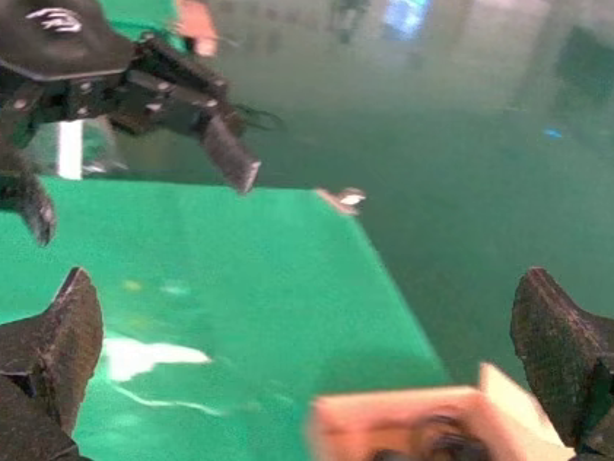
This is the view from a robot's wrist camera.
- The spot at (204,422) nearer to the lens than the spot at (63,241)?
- Yes.
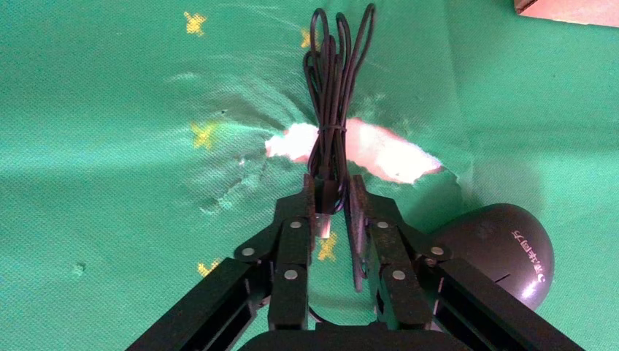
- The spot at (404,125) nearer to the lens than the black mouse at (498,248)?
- No.
